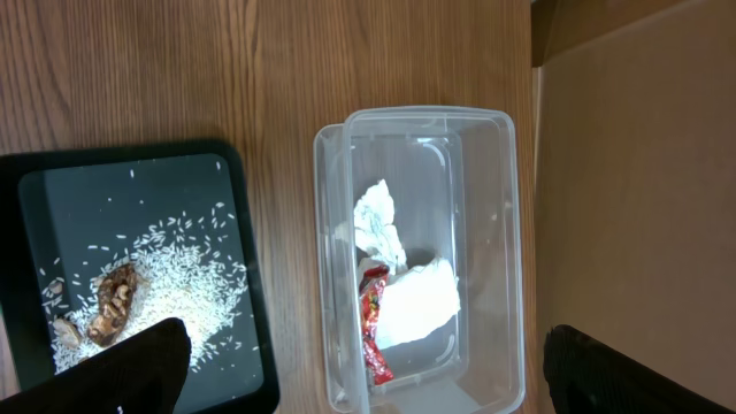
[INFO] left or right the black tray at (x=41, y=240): left
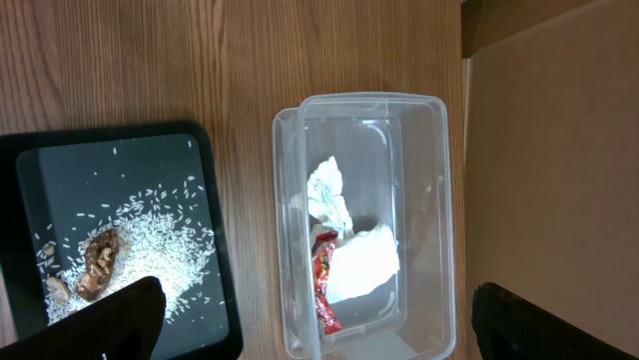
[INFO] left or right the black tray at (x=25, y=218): left
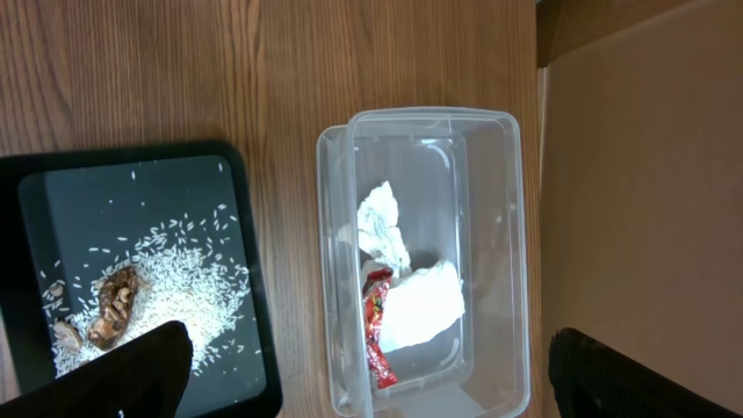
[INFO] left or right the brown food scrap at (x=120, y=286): left
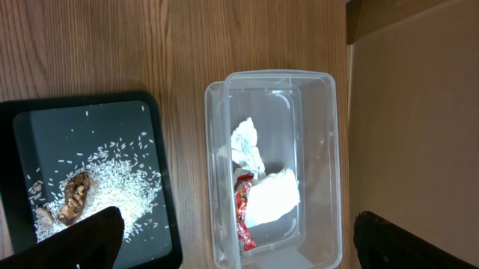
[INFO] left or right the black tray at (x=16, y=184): left
